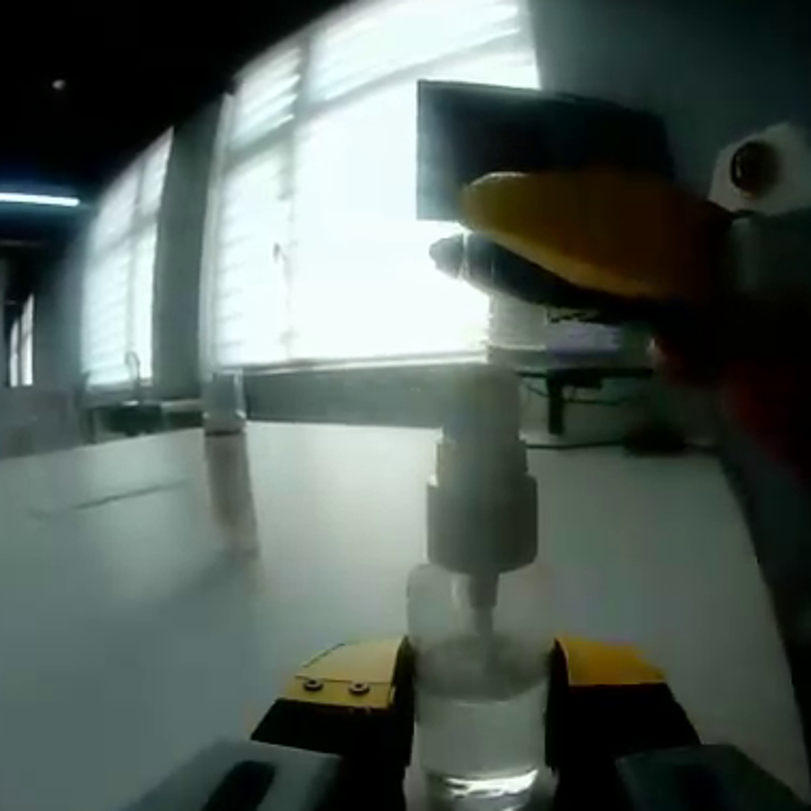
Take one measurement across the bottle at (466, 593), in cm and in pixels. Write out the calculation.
Actual span ≈ 2.9 cm
Endpoints: (409, 598), (546, 587)
Apparent span = √((546 − 409)² + (598 − 587)²) = 137 px
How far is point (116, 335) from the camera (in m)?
2.654
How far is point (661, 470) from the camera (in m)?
0.503
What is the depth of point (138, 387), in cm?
238.7
